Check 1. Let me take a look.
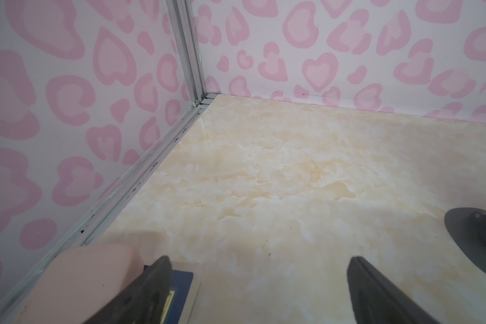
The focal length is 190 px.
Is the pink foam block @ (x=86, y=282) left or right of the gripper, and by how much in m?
0.128 m to the left
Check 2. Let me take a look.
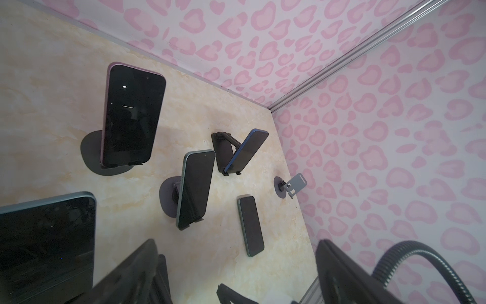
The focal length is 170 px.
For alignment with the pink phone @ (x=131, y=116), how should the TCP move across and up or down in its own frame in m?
0.146 m to the left and 0.022 m up
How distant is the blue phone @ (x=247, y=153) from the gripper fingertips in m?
0.366 m
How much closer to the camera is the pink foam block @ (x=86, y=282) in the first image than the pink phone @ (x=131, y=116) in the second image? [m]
0.103 m
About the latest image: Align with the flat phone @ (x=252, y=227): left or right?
Right
